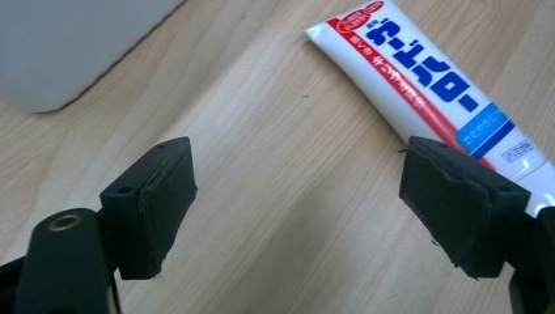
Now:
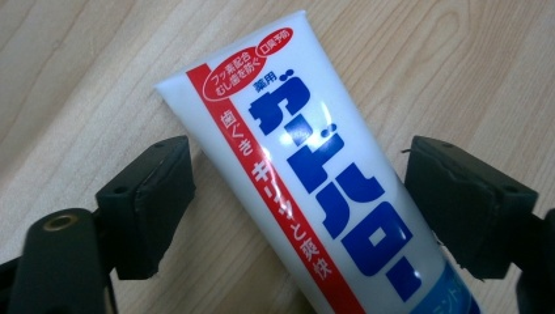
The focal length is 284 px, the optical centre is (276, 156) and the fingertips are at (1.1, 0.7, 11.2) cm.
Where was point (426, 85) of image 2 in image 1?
[466, 39]
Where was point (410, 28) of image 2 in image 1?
[452, 7]
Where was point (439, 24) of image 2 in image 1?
[472, 4]
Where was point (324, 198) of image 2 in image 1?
[417, 70]
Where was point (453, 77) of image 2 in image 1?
[485, 35]
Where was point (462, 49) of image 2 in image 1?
[489, 19]
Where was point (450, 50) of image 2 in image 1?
[481, 20]
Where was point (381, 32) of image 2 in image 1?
[434, 9]
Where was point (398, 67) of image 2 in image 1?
[447, 29]
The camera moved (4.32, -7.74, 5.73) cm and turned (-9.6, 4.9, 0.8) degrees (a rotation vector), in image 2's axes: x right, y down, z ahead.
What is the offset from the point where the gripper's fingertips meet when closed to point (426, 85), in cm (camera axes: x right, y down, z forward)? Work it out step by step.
In image 1: (466, 39)
Lens distortion: small
Corrected for the turn = (466, 39) rotated by (9.6, -4.9, -0.8) degrees = (445, -16)
Parallax in y = -16 − 85 = -101 px
Pixels from centre = -16 − 156 = -172 px
Depth = (focal length × move down − pixels from centre × move ahead) / parallax = (284 × (-7.74) − (-172) × 5.73) / (-101) = (-2198.16 − (-985.56)) / (-101) = -1212.6 / (-101) = 12.0 cm
Right of the camera = (x − centre x) × depth / focal length = (426 − 276) × 12.0 / 284 = 6.3 cm
Down from the camera = (y − centre y) × depth / focal length = (85 − 156) × 12.0 / 284 = -3.0 cm
From the fingertips = (right, down, depth) − fingertips = (6.3, -3.0, 12.0) − (1.1, 0.7, 11.2) = (5.2, -3.7, 0.8) cm
Between the fingers? no
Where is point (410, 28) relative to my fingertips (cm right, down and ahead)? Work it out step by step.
In image 1: (452, 7)
Lens distortion: small
Corrected for the turn = (452, 7) rotated by (9.6, -4.9, -0.8) degrees = (434, -53)
Parallax in y = -53 − 28 = -81 px
Pixels from centre = -53 − 156 = -209 px
Depth = (focal length × move down − pixels from centre × move ahead) / parallax = (284 × (-7.74) − (-209) × 5.73) / (-81) = (-2198.16 − (-1197.57)) / (-81) = -1000.59 / (-81) = 12.4 cm
Right of the camera = (x − centre x) × depth / focal length = (410 − 276) × 12.4 / 284 = 5.9 cm
Down from the camera = (y − centre y) × depth / focal length = (28 − 156) × 12.4 / 284 = -5.6 cm
From the fingertips = (right, down, depth) − fingertips = (5.9, -5.6, 12.4) − (1.1, 0.7, 11.2) = (4.8, -6.3, 1.2) cm
Between the fingers? no
